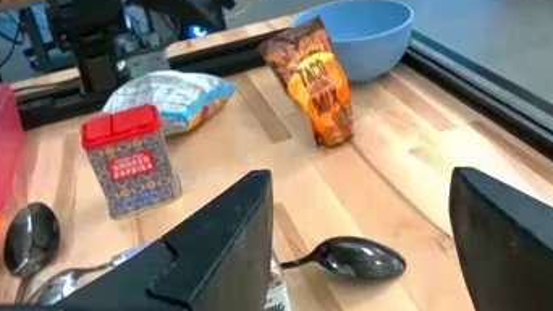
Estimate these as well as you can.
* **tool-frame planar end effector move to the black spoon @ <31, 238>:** left 24.7 cm and down 19.3 cm
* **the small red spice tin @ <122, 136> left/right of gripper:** left
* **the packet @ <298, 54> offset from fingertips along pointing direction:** 40.0 cm
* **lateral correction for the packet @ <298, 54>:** left
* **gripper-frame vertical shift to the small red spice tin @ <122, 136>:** down 12.2 cm
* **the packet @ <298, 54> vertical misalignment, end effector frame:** down 7.6 cm
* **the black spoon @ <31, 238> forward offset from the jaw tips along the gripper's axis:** 26.3 cm
